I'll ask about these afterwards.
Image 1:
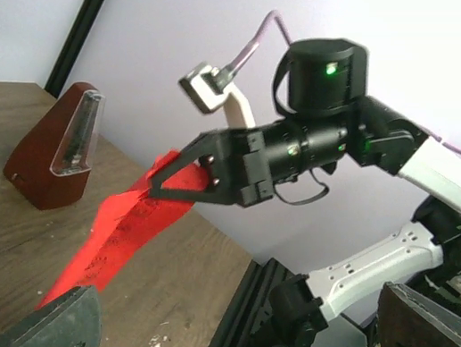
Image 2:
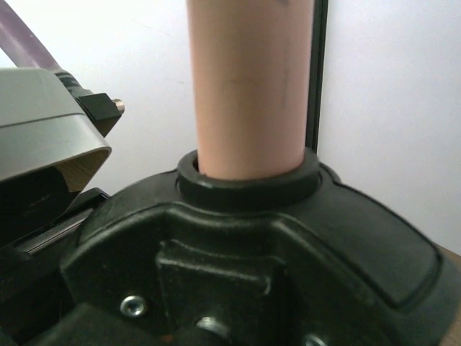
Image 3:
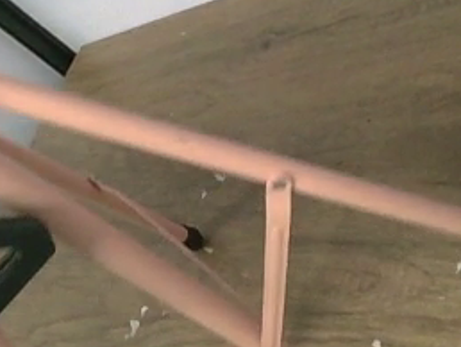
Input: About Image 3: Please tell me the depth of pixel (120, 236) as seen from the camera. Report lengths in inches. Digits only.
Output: 12.4
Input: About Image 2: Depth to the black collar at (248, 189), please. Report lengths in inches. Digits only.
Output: 2.2
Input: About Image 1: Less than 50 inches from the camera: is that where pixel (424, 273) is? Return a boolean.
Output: true
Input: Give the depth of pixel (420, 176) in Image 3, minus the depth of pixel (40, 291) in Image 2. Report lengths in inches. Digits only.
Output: 14.4
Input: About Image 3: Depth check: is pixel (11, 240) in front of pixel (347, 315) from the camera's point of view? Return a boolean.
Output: true
